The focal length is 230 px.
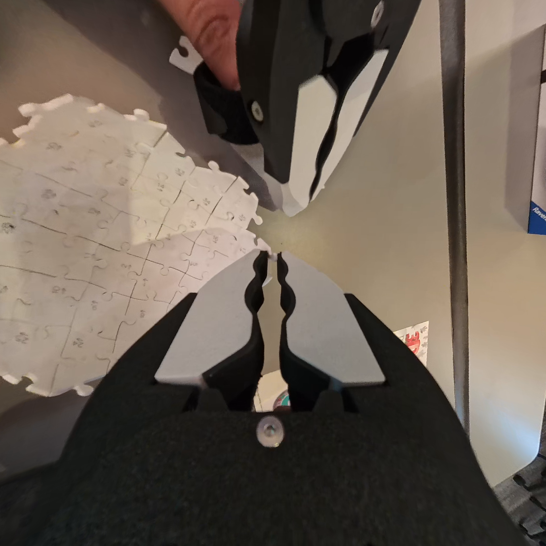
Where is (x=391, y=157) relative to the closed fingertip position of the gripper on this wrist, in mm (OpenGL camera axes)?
(103, 89, -54)

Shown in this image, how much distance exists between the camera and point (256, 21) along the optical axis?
60 millimetres

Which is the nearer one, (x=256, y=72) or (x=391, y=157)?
(x=256, y=72)

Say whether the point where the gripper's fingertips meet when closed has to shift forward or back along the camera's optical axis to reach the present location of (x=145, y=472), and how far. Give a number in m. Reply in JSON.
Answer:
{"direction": "back", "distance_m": 0.100}

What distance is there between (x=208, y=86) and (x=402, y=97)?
17.5cm

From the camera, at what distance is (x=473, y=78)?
0.196 m

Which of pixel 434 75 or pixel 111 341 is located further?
pixel 434 75

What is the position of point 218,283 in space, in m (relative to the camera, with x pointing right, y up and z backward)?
(-0.023, -0.004, -0.099)

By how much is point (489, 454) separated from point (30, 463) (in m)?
0.602

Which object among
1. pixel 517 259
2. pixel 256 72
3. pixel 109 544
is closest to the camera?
pixel 109 544

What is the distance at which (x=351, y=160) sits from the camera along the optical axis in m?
0.189

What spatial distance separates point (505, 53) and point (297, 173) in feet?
0.817

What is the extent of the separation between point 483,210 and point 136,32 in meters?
0.325

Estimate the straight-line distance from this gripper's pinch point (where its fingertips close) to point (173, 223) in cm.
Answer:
6.8

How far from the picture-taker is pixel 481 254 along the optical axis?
255 mm

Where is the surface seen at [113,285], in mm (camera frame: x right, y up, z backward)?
(-96, -8, -137)

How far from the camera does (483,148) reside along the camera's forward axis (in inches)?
8.57

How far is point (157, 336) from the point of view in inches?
2.94

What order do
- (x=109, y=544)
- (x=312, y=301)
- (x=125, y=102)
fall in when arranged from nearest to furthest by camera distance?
1. (x=109, y=544)
2. (x=312, y=301)
3. (x=125, y=102)

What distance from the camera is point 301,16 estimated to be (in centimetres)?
6.0

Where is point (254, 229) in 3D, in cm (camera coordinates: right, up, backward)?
(-1.5, 3.5, -18.4)

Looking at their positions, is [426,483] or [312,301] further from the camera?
[312,301]

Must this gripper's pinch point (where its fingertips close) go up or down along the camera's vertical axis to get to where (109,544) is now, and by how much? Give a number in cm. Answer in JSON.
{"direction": "down", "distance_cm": 5.3}

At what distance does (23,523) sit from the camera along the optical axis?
0.630 ft

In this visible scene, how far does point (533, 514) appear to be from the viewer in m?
2.245

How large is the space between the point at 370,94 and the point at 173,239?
0.140m

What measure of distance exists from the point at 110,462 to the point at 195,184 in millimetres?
131
